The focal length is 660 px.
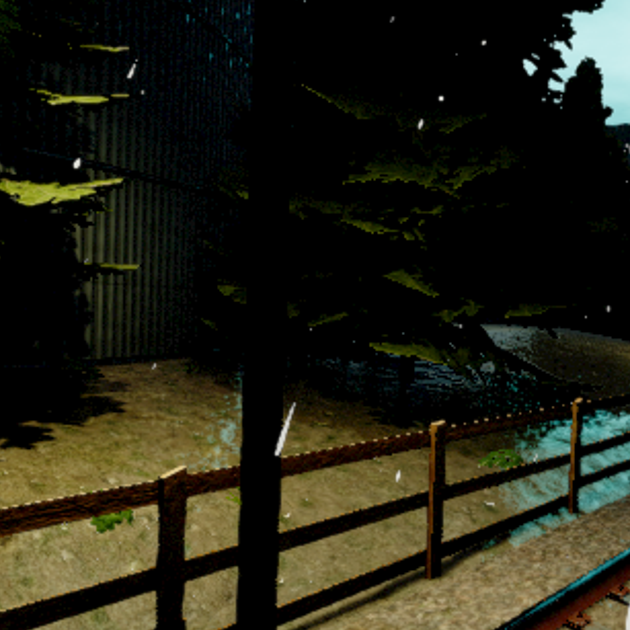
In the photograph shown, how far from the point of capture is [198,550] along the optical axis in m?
6.05

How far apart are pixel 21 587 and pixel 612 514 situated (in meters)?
6.06

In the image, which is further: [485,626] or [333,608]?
[333,608]

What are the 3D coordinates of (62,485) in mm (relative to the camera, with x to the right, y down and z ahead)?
(-2201, 1557, 6439)

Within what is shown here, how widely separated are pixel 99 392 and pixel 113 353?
5.85 ft

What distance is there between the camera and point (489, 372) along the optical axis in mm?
14518

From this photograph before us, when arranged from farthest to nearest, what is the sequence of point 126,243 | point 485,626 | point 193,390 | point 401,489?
1. point 126,243
2. point 193,390
3. point 401,489
4. point 485,626

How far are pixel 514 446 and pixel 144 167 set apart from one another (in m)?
7.56

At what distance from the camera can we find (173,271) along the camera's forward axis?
40.5 feet

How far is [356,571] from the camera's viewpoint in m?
6.08

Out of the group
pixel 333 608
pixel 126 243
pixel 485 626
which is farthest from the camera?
pixel 126 243

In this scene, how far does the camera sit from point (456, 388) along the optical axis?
12.4m

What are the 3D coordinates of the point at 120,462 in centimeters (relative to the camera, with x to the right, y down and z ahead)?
(-194, 155, 729)

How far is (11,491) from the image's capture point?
6143mm

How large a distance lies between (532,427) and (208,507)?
18.3 ft

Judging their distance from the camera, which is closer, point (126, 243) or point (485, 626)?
point (485, 626)

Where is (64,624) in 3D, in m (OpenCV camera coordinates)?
(-1.71, 2.21, 5.02)

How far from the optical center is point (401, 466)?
8180 millimetres

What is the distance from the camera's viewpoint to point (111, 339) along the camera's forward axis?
11.3 m

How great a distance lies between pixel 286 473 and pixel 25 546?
2.12 m

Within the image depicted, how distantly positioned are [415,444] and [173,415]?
4332mm

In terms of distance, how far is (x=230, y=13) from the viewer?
44.9 ft
